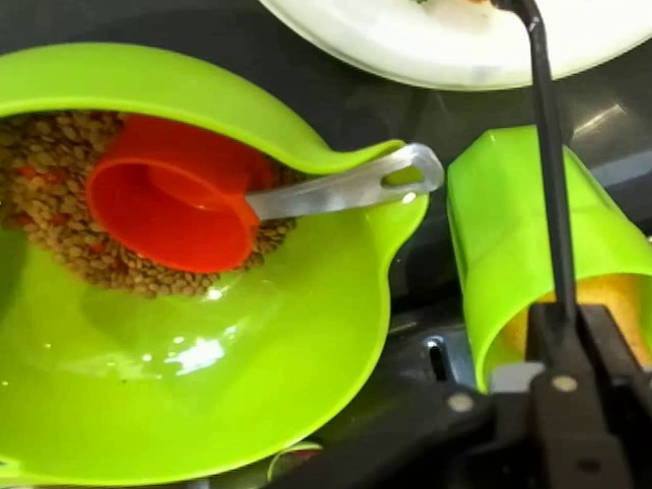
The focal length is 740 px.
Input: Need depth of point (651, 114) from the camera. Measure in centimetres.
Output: 33.0 centimetres.
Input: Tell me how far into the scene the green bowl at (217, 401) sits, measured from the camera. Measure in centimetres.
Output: 33.4 centimetres.
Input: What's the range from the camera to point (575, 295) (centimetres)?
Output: 16.0 centimetres.
